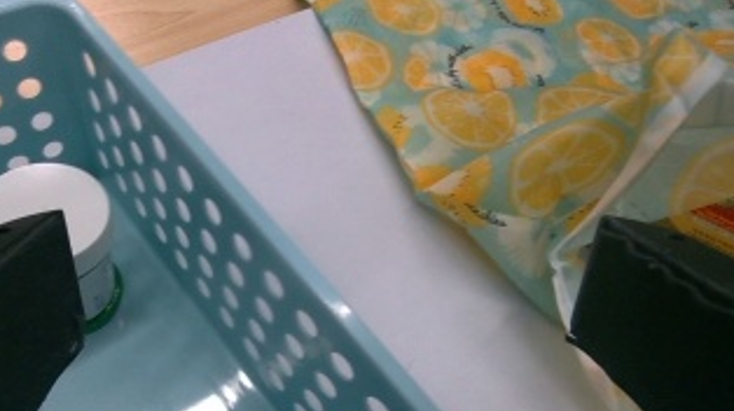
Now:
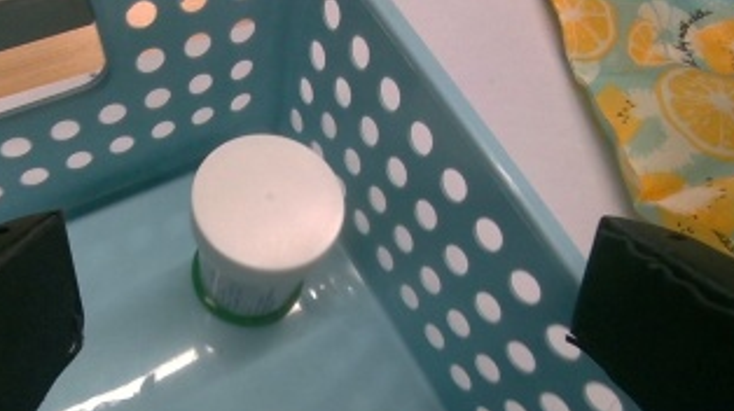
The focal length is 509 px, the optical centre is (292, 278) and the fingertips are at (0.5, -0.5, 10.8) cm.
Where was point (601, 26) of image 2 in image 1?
[379, 63]
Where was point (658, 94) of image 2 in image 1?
[423, 108]
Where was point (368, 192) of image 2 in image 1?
[154, 205]
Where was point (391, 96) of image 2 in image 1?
[136, 120]
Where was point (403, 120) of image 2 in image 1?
[147, 136]
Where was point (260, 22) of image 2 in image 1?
[44, 79]
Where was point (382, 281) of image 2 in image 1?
[186, 279]
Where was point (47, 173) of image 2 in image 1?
out of view
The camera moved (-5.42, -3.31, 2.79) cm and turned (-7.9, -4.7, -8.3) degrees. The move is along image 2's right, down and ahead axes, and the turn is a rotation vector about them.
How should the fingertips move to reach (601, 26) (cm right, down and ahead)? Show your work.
Same point in image 1: (379, 63)
Lens distortion: small
Corrected for the turn = (379, 63) rotated by (7.9, 4.7, 8.3) degrees = (469, -11)
Disparity in x = 469 − 601 = -132 px
Pixels from centre = 469 − 292 = 177 px
Depth = (focal length × move right − pixels from centre × move ahead) / disparity = (509 × (-5.42) − 177 × 2.79) / (-132) = (-2758.78 − 493.83) / (-132) = -3252.61 / (-132) = 24.6 cm
Right of the camera ≈ 15.1 cm
Down from the camera ≈ -12.3 cm
From the fingertips = (right, down, depth) − fingertips = (15.1, -12.3, 24.6) − (0.5, -0.5, 10.8) = (14.6, -11.8, 13.8) cm
Between the fingers? no
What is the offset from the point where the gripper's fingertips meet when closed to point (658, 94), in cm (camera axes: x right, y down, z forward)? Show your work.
Same point in image 1: (423, 108)
Lens distortion: small
Corrected for the turn = (423, 108) rotated by (7.9, 4.7, 8.3) degrees = (508, 46)
Disparity in x = 508 − 658 = -150 px
Pixels from centre = 508 − 292 = 216 px
Depth = (focal length × move right − pixels from centre × move ahead) / disparity = (509 × (-5.42) − 216 × 2.79) / (-150) = (-2758.78 − 602.64) / (-150) = -3361.42 / (-150) = 22.4 cm
Right of the camera ≈ 16.3 cm
Down from the camera ≈ -8.2 cm
From the fingertips = (right, down, depth) − fingertips = (16.3, -8.2, 22.4) − (0.5, -0.5, 10.8) = (15.8, -7.7, 11.6) cm
Between the fingers? no
